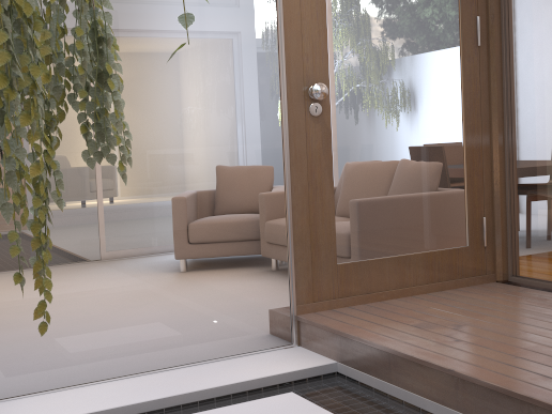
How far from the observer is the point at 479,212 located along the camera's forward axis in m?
4.37

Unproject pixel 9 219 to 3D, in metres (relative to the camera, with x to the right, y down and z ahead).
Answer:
(-0.32, 0.02, 1.24)

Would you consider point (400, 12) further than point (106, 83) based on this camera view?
Yes

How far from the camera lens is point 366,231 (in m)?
4.15

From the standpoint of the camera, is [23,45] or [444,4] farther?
[444,4]

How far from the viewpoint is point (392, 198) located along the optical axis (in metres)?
4.19

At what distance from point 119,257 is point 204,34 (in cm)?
95

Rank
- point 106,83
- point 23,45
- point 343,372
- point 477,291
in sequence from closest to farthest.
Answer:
1. point 23,45
2. point 106,83
3. point 343,372
4. point 477,291

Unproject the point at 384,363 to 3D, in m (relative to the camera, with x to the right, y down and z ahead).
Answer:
(0.41, 0.57, 3.31)

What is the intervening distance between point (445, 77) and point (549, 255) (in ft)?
3.28

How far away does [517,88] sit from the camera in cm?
425

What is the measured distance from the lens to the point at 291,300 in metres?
4.02

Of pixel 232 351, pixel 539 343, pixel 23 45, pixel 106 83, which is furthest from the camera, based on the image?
pixel 232 351

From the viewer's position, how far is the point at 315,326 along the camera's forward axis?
387 cm

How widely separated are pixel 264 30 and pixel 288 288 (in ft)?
3.66

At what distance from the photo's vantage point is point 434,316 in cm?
374

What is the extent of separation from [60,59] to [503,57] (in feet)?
10.2

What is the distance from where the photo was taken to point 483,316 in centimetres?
363

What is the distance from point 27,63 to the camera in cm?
123

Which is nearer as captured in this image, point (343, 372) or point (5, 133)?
point (5, 133)

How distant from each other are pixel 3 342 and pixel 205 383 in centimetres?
74

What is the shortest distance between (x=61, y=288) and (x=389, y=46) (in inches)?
67.9

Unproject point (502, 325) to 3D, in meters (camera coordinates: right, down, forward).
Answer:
(0.89, 0.47, 3.42)
